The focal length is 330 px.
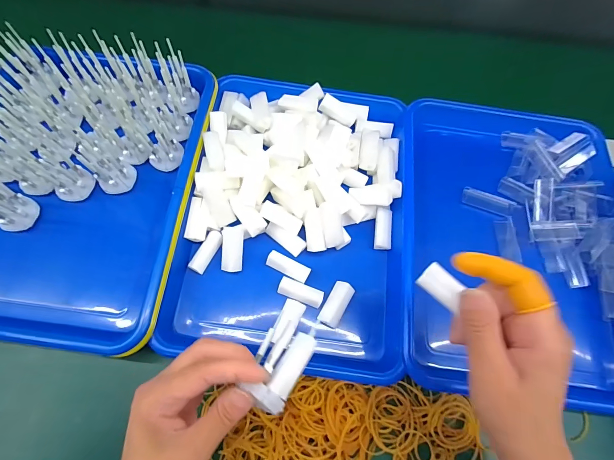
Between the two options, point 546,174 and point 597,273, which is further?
point 546,174

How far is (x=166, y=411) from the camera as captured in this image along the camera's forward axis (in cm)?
19.5

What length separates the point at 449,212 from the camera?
1.288ft

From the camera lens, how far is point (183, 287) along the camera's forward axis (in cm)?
32.4

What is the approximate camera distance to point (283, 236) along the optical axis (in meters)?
0.350

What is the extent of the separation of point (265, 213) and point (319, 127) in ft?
0.422

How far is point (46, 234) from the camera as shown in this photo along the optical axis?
33.1cm

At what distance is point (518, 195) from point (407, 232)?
154mm

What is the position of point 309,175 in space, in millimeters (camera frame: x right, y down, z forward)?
(1, -57, 347)

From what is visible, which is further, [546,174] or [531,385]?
[546,174]

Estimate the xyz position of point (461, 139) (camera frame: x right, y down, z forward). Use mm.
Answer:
(204, -119, 449)

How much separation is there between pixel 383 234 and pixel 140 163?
11.04 inches

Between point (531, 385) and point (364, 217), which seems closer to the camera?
point (531, 385)

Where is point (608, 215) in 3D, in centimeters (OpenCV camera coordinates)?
(33.9, -1.5, 38.3)

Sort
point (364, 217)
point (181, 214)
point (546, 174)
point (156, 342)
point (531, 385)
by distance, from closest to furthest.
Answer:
point (531, 385) → point (156, 342) → point (181, 214) → point (364, 217) → point (546, 174)

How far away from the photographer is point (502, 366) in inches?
7.87

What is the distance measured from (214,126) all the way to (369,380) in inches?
12.37

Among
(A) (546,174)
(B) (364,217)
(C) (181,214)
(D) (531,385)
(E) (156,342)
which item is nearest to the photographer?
(D) (531,385)

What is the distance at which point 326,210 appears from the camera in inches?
13.28

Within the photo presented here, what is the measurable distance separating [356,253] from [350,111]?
177mm

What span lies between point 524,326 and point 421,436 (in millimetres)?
158

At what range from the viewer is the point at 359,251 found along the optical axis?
1.181 feet

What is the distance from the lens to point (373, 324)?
33.0 centimetres
